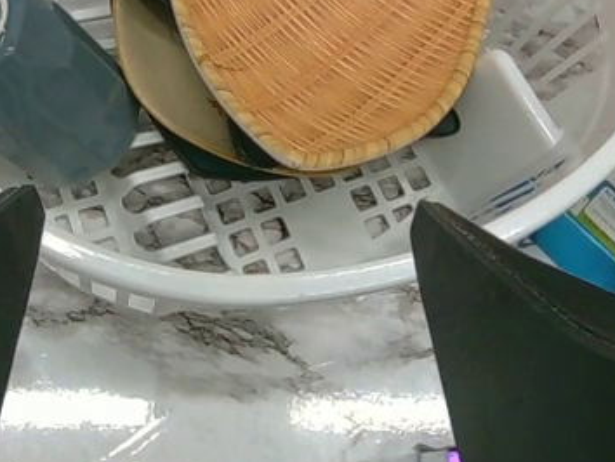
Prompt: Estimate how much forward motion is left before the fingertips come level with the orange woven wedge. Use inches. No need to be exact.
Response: 10

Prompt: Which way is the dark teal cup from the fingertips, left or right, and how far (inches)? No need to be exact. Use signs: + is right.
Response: -4

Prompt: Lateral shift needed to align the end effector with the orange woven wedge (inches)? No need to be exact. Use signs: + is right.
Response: 2

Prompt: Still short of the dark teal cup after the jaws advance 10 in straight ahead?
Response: No.

